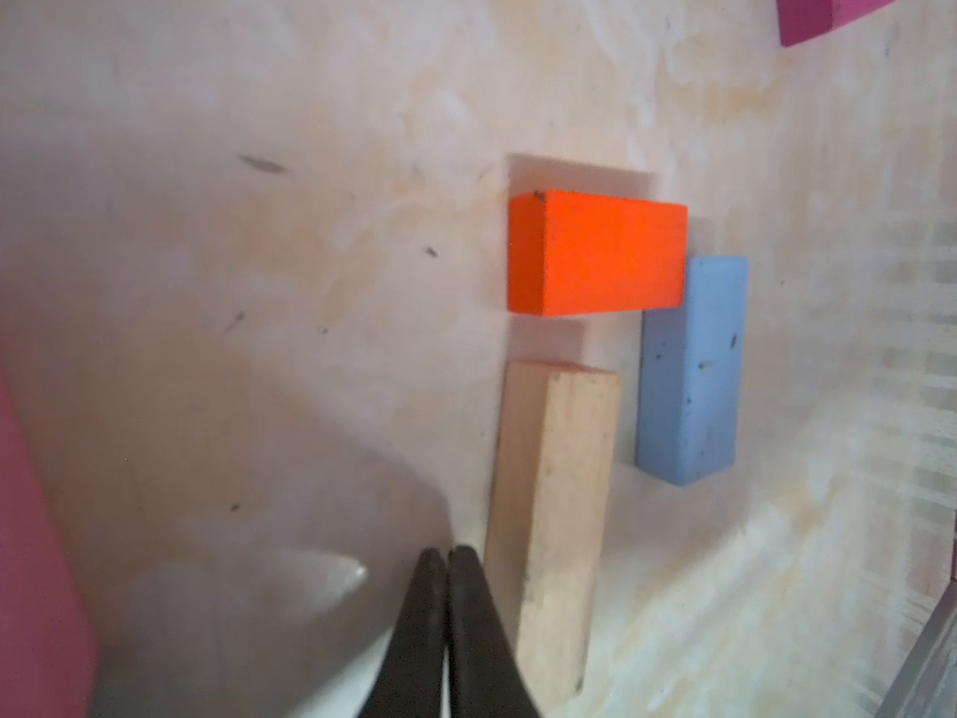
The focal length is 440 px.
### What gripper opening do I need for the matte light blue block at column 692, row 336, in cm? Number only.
3.1

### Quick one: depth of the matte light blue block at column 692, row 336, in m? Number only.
0.116

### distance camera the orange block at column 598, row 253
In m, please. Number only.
0.096

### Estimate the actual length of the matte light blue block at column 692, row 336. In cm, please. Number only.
5.8

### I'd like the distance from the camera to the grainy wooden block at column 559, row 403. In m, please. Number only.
0.093

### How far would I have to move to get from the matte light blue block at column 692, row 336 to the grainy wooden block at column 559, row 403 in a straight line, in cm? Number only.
4.9

